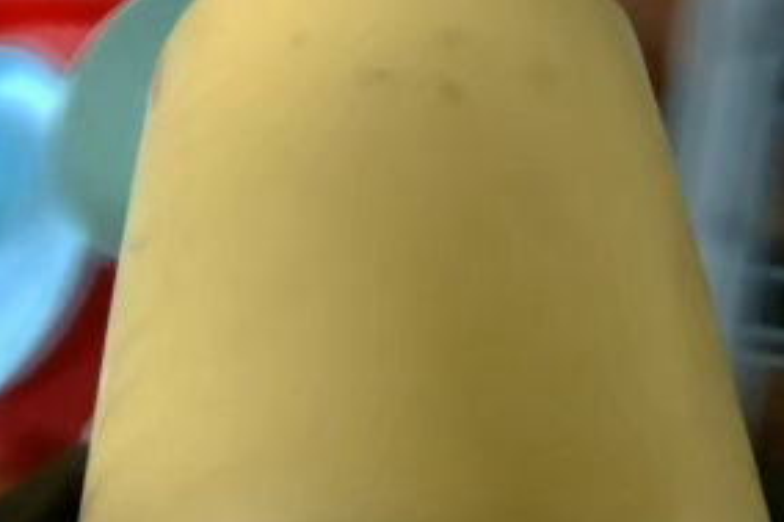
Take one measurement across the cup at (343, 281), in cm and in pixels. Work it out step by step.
Physical span ≈ 5.7 cm
Edge pixels: (117, 281), (705, 281)
Span in the image = 705 − 117 = 588 px
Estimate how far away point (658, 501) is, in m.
0.07
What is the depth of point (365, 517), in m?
0.06
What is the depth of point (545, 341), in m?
0.07
